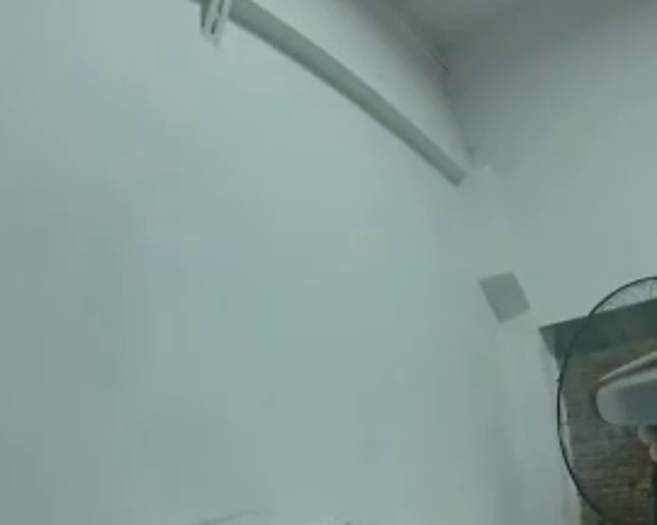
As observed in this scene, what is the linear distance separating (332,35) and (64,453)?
1.24 metres

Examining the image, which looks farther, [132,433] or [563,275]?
[563,275]

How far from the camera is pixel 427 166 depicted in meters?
1.47

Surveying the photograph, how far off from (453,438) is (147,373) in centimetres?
86.9

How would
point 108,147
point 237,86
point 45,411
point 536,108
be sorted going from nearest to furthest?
point 45,411, point 108,147, point 237,86, point 536,108

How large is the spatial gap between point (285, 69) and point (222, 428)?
887mm

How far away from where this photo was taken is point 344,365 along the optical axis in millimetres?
707

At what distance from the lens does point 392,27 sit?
166.8 centimetres

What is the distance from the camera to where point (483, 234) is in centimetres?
159.5

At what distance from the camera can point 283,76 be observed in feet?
3.04

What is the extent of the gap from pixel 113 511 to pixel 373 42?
1.60 meters

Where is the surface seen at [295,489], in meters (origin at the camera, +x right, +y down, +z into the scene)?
(-0.053, 0.362, 0.512)

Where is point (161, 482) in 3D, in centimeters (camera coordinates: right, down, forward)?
(-21.1, 26.7, 37.8)

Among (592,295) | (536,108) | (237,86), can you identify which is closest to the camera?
(237,86)

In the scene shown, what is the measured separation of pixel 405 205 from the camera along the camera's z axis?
117.7cm

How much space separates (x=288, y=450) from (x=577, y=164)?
67.04 inches

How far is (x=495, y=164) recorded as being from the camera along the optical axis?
5.729ft

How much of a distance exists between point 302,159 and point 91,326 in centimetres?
59.5

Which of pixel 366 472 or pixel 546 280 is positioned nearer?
pixel 366 472

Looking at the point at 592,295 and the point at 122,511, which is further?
the point at 592,295

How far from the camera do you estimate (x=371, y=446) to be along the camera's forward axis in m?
0.68

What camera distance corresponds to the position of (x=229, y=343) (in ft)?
1.76

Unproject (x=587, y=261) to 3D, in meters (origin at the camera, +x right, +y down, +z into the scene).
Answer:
(1.072, -0.047, 1.376)
